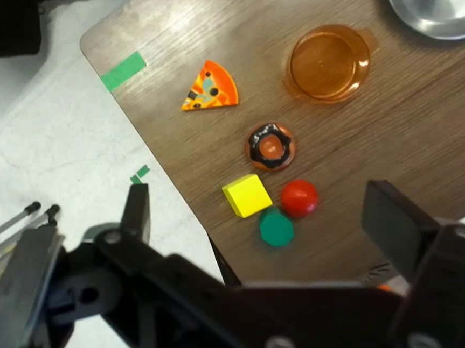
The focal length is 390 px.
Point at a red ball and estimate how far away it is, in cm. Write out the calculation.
Pixel: (300, 197)
Opposite edges: (295, 180), (303, 217)
Size in the image = √((303 − 295)² + (217 − 180)²) = 38 px
Actual size ≈ 4.5 cm
Depth = focal length × actual size / size in the image = 390 × 4.5 / 38 = 46.2 cm
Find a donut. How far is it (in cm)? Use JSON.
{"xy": [270, 147], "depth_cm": 46.3}
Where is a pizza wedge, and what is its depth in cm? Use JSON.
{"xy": [214, 87], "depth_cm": 47.5}
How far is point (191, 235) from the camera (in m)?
1.243
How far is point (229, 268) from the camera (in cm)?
52.0
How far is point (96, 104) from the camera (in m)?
1.229
